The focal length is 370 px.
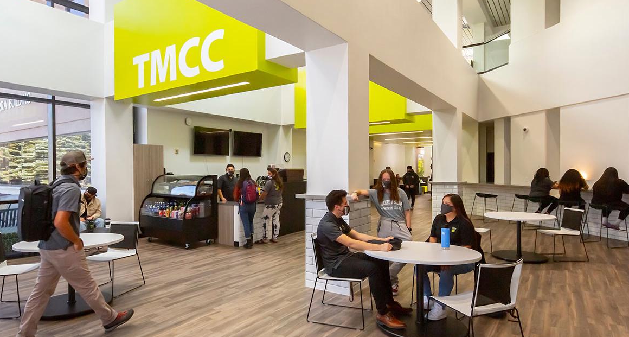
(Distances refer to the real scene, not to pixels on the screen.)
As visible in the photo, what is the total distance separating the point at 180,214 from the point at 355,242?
4512 millimetres

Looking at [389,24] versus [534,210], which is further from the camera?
[534,210]

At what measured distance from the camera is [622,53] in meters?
7.28

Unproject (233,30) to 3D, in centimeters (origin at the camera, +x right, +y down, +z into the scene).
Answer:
(-116, -197, 523)

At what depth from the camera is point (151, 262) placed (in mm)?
5763

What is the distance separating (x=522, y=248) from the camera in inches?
264

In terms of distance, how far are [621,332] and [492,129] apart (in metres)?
11.0

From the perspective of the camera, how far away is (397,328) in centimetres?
319

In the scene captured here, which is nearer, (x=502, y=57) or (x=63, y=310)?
(x=63, y=310)

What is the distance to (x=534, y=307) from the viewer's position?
152 inches

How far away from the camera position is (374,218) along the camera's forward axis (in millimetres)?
10580

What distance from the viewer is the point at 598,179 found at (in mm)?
7175

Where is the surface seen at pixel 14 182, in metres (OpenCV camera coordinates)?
(-5.58, 0.26, 6.78)

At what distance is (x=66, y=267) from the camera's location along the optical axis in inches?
119

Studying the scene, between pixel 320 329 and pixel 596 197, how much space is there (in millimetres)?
6613

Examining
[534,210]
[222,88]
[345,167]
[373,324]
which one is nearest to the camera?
[373,324]

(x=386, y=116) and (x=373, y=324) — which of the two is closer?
(x=373, y=324)

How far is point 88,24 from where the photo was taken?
7203 millimetres

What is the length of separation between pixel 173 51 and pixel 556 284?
6.46 m

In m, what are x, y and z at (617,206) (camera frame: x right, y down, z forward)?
(5.55, 0.69, 6.75)

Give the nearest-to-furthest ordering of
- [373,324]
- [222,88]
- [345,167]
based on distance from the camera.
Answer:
[373,324], [345,167], [222,88]

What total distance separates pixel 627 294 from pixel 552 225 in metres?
5.22

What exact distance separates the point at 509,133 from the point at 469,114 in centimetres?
184
